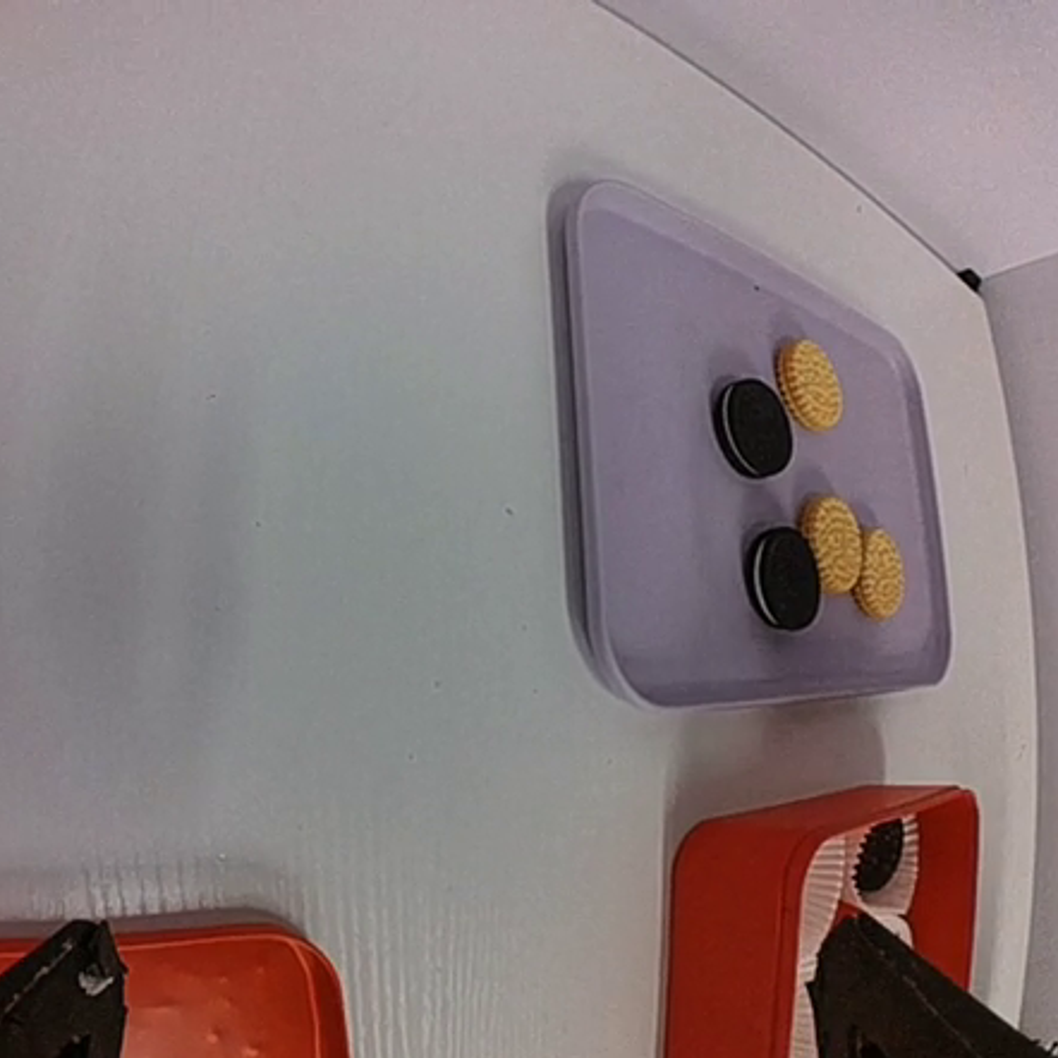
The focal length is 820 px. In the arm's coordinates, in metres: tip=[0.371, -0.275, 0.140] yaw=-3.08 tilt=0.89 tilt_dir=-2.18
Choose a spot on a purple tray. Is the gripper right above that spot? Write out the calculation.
Purple tray: pixel (680, 309)
Going straight down, the gripper lands at: (165, 845)
Error right in the picture ≈ 0.204 m
Error up in the picture ≈ 0.215 m
Picture right, in the arm's axes = (cos(yaw), sin(yaw)) = (cos(-3.08), sin(-3.08)) = (-0.998, -0.062)
Picture up, in the arm's axes = (-sin(yaw), cos(yaw)) = (0.062, -0.998)
Move = error right · picture right + error up · picture up = 0.204 · (-0.998, -0.062) + 0.215 · (0.062, -0.998) = (-0.190, -0.227) m
Target = tip + move = (0.371, -0.275) + (-0.190, -0.227) = (0.181, -0.502) m
Distance to move = √((-0.190)² + (-0.227)²) = 0.296 m
Lined up (within 0.02 m)? 0.296 ≥ 0.02, so no
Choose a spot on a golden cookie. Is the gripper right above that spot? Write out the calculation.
Golden cookie: pixel (805, 372)
Going straight down, the gripper lands at: (165, 845)
Error right in the picture ≈ 0.286 m
Error up in the picture ≈ 0.206 m
Picture right, in the arm's axes = (cos(yaw), sin(yaw)) = (cos(-3.08), sin(-3.08)) = (-0.998, -0.062)
Picture up, in the arm's axes = (-sin(yaw), cos(yaw)) = (0.062, -0.998)
Move = error right · picture right + error up · picture up = 0.286 · (-0.998, -0.062) + 0.206 · (0.062, -0.998) = (-0.273, -0.223) m
Target = tip + move = (0.371, -0.275) + (-0.273, -0.223) = (0.098, -0.498) m
Distance to move = √((-0.273)² + (-0.223)²) = 0.353 m
Lined up (within 0.02 m)? 0.353 ≥ 0.02, so no
